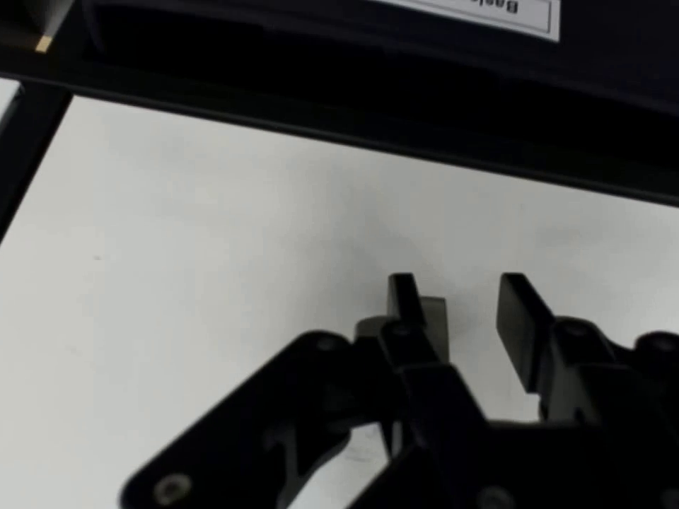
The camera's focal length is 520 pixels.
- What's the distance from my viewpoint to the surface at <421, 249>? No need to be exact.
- 8 inches
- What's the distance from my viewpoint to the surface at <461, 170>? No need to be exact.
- 9 inches
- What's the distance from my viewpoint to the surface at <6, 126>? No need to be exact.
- 9 inches
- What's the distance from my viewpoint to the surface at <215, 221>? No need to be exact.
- 8 inches
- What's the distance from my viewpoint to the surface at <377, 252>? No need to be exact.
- 8 inches
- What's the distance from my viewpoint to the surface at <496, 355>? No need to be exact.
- 8 inches
